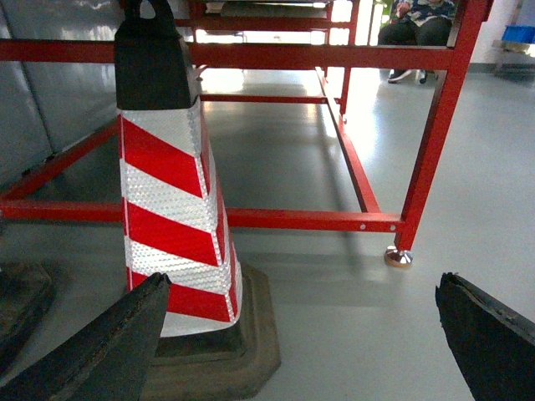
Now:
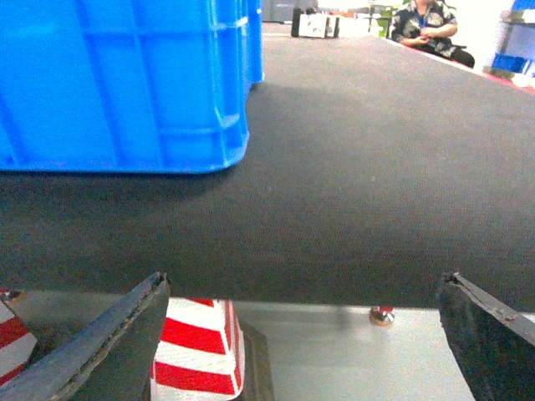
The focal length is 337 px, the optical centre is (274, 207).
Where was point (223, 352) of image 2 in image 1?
[215, 264]
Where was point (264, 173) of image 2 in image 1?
out of view
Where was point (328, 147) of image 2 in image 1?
out of view
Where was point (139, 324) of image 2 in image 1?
on the gripper
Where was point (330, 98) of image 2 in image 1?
out of view
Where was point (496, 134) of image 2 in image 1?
out of view
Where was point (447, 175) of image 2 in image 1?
out of view
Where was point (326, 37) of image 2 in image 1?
out of view
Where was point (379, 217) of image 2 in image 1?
out of view
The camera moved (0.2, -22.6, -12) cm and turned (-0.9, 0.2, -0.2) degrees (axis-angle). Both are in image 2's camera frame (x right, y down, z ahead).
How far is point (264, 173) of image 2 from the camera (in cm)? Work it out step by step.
Match in image 1: out of view, so can't triangulate
Estimated depth: about 24.1 cm
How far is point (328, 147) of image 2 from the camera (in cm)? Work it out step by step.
Match in image 1: out of view, so can't triangulate
Estimated depth: about 28.5 cm
